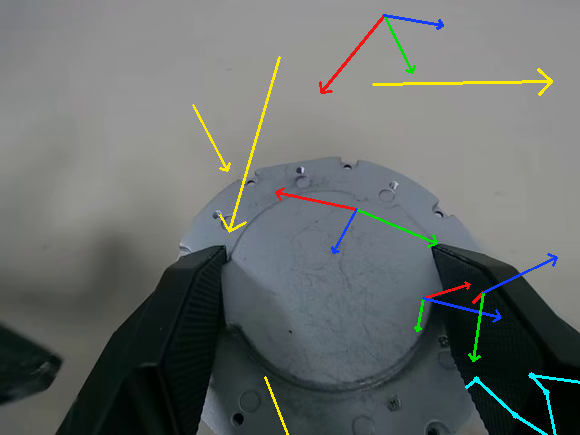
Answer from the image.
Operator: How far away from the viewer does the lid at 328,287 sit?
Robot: approximately 0.089 m
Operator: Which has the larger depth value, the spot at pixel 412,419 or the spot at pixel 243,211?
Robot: the spot at pixel 243,211
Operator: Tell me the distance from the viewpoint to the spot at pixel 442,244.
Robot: approximately 0.097 m
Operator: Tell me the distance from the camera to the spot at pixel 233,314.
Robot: approximately 0.087 m
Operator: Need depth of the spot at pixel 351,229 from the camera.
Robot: approximately 0.097 m
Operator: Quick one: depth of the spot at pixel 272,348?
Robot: approximately 0.083 m
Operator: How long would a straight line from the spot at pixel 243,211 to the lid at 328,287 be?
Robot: approximately 0.034 m
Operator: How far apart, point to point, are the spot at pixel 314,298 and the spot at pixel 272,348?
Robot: approximately 0.015 m
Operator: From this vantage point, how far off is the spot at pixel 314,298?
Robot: approximately 0.087 m
